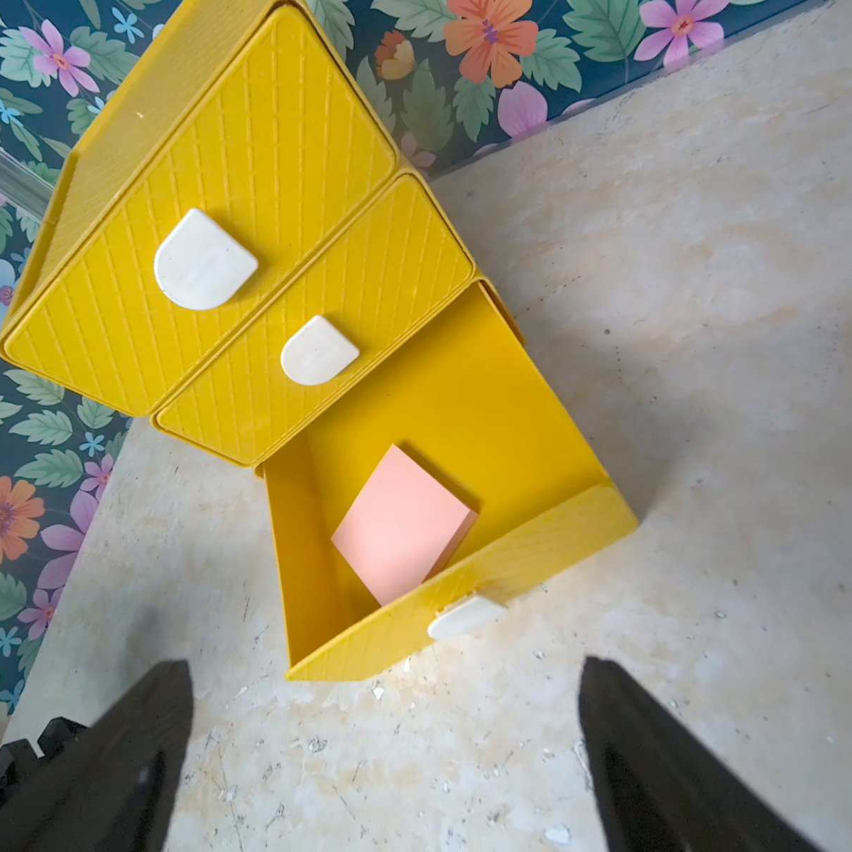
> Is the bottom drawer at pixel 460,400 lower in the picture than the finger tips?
No.
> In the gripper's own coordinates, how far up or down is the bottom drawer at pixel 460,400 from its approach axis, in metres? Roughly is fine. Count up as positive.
-0.05
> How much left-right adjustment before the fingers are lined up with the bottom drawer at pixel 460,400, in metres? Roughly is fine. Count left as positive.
-0.06
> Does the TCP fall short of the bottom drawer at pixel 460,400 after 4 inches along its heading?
Yes.
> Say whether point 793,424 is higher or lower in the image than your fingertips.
Higher.
